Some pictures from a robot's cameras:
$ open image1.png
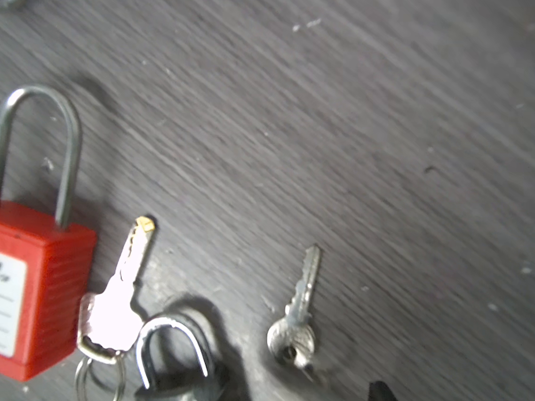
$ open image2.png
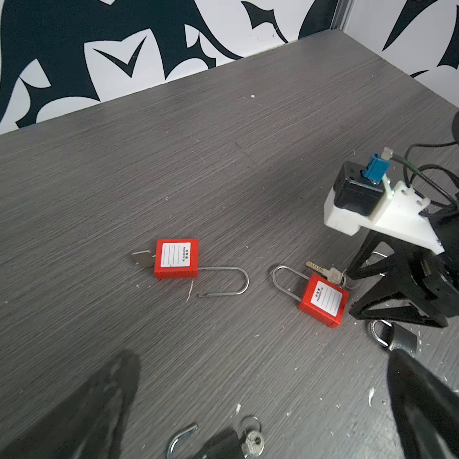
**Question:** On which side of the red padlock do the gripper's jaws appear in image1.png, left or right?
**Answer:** right

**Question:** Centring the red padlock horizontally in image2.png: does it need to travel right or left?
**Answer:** left

